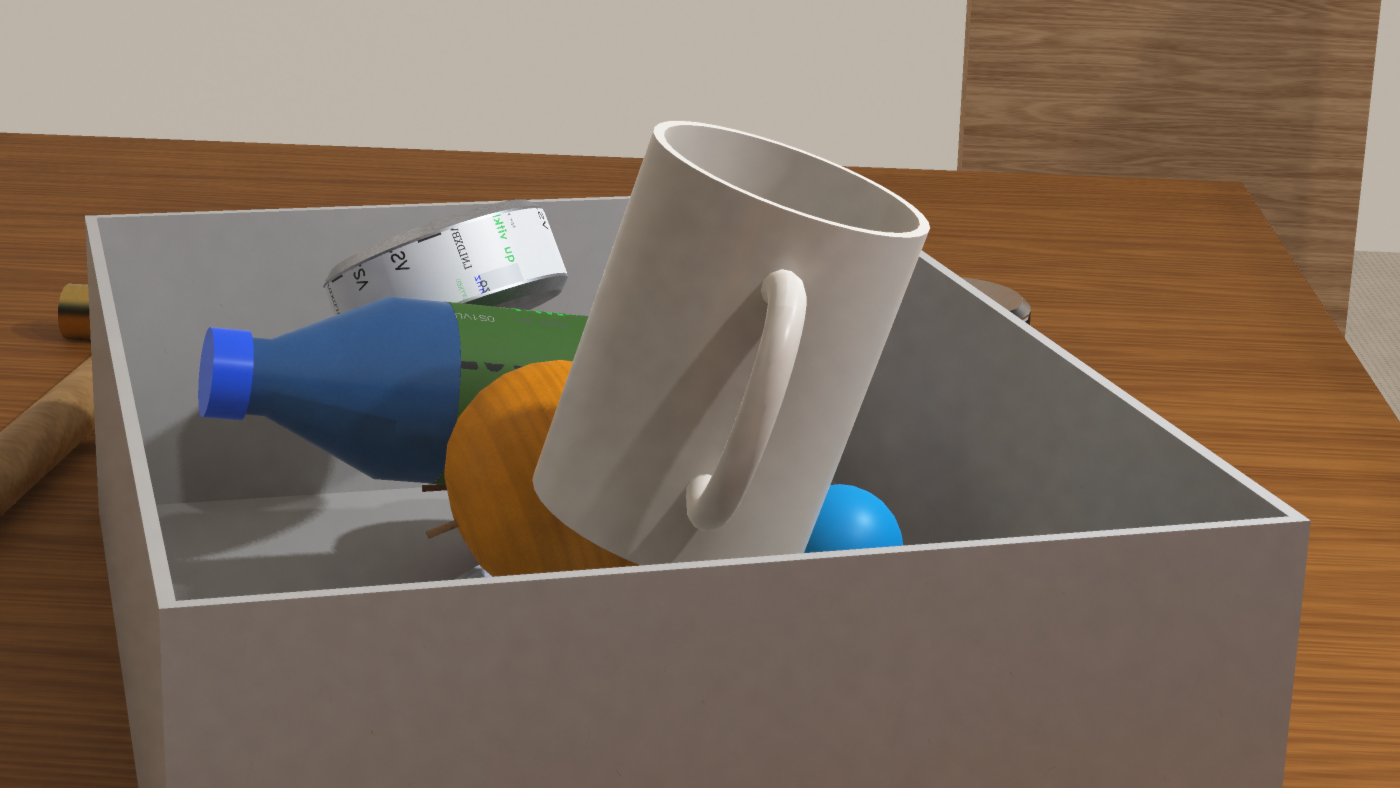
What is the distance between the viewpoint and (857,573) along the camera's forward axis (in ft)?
2.080

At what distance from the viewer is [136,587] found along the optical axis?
27.46 inches

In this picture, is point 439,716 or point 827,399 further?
point 827,399

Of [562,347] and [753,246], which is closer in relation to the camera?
[753,246]

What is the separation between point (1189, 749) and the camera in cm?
67.7

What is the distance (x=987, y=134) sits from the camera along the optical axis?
2.060m

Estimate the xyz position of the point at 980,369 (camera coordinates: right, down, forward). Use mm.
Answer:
(98, -9, 876)

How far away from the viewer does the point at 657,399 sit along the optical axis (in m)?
0.682

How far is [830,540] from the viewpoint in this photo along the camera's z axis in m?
0.753

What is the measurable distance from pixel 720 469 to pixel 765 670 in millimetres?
54

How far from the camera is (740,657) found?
24.88 inches

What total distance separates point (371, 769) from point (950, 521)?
1.140ft

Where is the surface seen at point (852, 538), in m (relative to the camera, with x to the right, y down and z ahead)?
(0.046, 0.043, 0.753)

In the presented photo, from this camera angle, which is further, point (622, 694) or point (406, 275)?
point (406, 275)

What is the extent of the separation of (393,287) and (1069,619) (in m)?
0.316

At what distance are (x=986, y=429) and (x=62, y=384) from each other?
1.366ft

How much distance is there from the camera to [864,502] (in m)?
0.761
